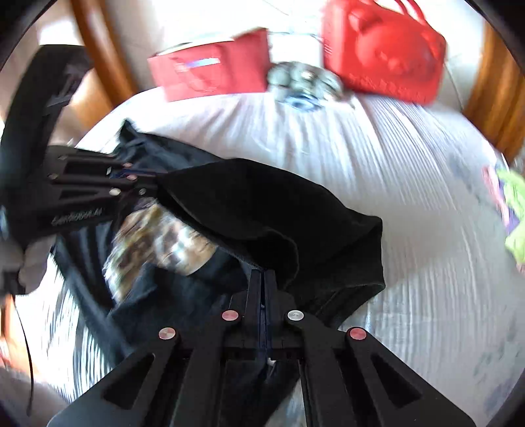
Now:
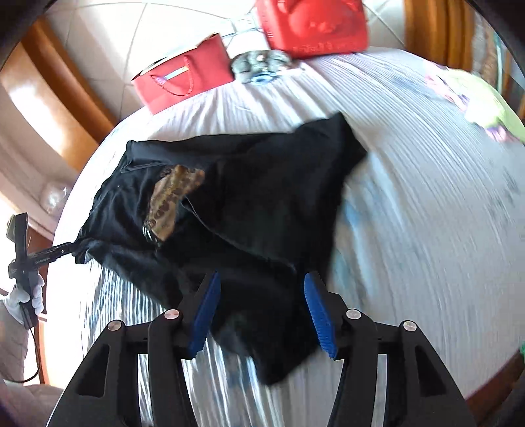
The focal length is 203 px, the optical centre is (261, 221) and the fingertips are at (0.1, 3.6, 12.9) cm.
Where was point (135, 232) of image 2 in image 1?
[97, 266]
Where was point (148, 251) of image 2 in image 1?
[103, 306]
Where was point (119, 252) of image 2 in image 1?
[78, 284]
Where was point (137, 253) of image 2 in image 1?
[93, 300]
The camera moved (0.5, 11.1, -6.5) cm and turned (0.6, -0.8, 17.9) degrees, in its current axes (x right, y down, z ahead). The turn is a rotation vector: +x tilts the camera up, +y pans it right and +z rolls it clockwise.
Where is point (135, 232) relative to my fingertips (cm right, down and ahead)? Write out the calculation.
In image 1: (97, 266)
Lens distortion: too large to triangulate
Estimated depth ~ 27.0 cm
Right of the camera ~ -19.5 cm
Down from the camera ~ 1.7 cm
Offset = (right, down, depth) - fingertips = (-19.5, 1.7, 27.0) - (0.1, 3.6, 12.9) = (-19.6, -1.9, 14.1) cm
Between the fingers? no
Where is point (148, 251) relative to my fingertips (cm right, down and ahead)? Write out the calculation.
In image 1: (103, 306)
Lens distortion: too large to triangulate
Estimated depth ~ 23.8 cm
Right of the camera ~ -15.1 cm
Down from the camera ~ 4.0 cm
Offset = (right, down, depth) - fingertips = (-15.1, 4.0, 23.8) - (0.1, 3.6, 12.9) = (-15.2, 0.4, 10.9) cm
Between the fingers? no
